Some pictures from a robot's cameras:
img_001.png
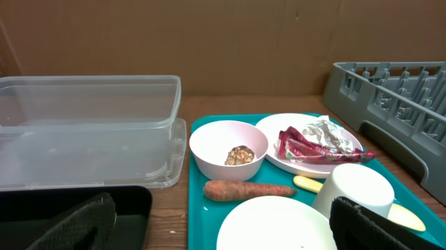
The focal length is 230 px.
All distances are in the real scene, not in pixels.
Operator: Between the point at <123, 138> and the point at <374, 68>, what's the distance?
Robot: 0.625 m
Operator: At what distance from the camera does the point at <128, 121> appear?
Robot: 0.456 m
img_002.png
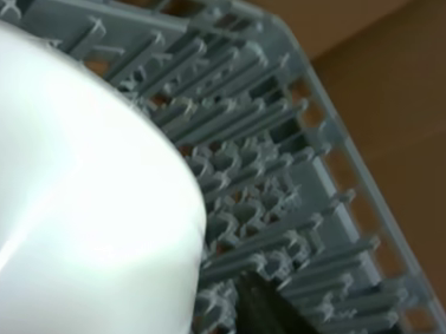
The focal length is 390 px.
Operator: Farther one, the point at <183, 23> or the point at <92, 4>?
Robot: the point at <183, 23>
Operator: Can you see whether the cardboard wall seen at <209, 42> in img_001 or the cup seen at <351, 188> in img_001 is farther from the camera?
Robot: the cardboard wall
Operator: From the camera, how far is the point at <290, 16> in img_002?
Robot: 0.486 m
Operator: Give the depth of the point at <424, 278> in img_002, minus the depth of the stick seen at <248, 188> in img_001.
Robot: 0.154 m
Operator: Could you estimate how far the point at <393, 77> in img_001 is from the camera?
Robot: 0.605 m
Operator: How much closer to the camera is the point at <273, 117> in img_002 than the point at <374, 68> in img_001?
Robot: 0.141 m
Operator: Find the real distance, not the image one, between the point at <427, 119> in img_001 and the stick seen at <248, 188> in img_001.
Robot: 0.292 m
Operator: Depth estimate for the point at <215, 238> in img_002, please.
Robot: 0.326 m
